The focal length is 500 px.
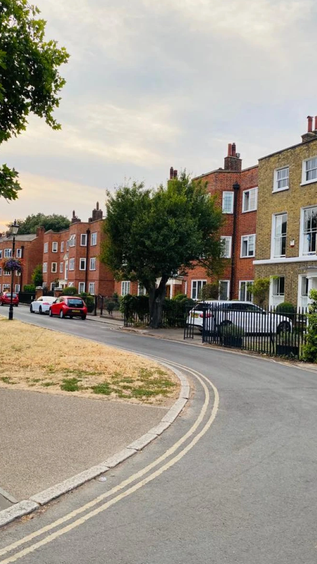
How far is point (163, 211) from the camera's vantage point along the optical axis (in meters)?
26.0

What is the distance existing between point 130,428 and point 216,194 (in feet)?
80.4

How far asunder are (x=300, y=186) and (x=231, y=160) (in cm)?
1013

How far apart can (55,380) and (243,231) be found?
2513 cm

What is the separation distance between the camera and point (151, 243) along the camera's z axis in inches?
1015

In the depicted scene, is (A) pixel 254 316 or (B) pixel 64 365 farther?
(A) pixel 254 316

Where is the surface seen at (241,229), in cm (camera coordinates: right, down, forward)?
(563, -356, 3426)

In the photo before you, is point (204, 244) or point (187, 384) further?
point (204, 244)

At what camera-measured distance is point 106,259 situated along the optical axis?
28.6 m

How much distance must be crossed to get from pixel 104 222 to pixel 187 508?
80.2 ft

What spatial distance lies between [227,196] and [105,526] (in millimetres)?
32147

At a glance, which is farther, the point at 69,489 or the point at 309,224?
the point at 309,224

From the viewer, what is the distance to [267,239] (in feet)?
96.5

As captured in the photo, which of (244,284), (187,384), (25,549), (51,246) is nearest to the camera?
(25,549)

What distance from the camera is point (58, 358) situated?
14170mm

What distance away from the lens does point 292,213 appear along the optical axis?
90.2 ft

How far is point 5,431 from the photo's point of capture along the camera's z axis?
6.84 metres

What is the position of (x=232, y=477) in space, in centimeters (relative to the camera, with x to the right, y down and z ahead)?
(80, 213, 548)

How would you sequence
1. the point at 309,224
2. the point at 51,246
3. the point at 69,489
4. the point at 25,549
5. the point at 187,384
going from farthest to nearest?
the point at 51,246 → the point at 309,224 → the point at 187,384 → the point at 69,489 → the point at 25,549

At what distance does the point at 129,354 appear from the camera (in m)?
16.2

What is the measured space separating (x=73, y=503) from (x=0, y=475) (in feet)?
3.28

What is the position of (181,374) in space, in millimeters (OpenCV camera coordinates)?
(570, 2317, 12599)

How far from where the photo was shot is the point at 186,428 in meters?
7.55
